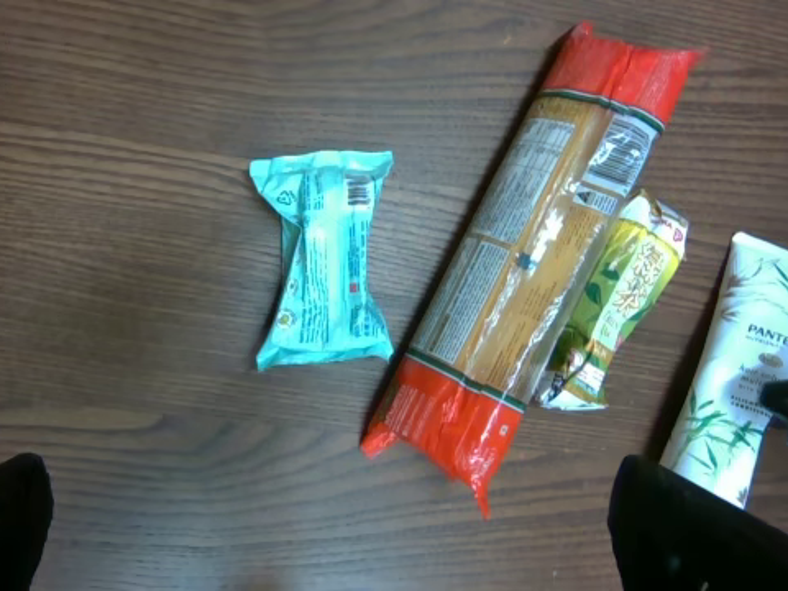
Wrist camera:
Ignoring sideways offset, the white tube located at (782, 296) is ahead of the fingertips along the gripper's axis by twenty-four centimetres.
Compared with the fingertips, the green tea packet located at (642, 255) sits off to the side by nineteen centimetres to the right.
Centering the tool tip on the red-ended packet located at (468, 375) calls for a sideways translation of eight centimetres to the right.
From the end effector fingertips to the teal packet located at (322, 186) it is twenty-three centimetres.
The horizontal offset in the image from the tool tip to the white tube located at (782, 296) is thirty centimetres to the right.
Measured from the camera, the green tea packet located at (642, 255) is thirty-one centimetres away.
